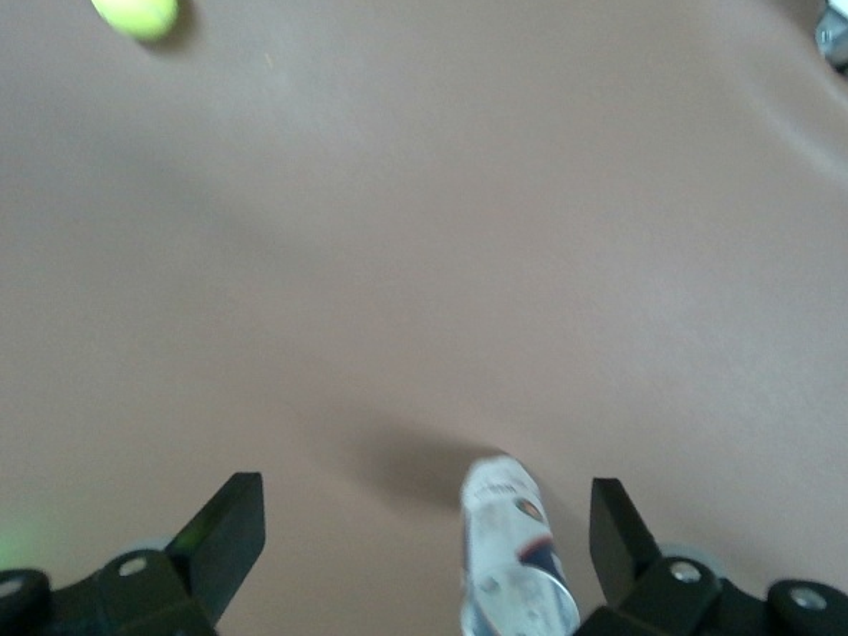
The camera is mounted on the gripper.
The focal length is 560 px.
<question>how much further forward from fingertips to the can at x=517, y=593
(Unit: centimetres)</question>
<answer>18.3 cm</answer>
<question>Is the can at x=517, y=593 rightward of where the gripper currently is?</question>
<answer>yes</answer>
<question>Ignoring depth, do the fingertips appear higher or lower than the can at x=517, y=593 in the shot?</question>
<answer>higher</answer>
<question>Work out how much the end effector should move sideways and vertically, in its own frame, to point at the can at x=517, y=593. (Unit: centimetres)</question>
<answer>right 4.6 cm, down 14.7 cm</answer>
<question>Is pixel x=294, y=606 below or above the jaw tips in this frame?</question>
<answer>below</answer>
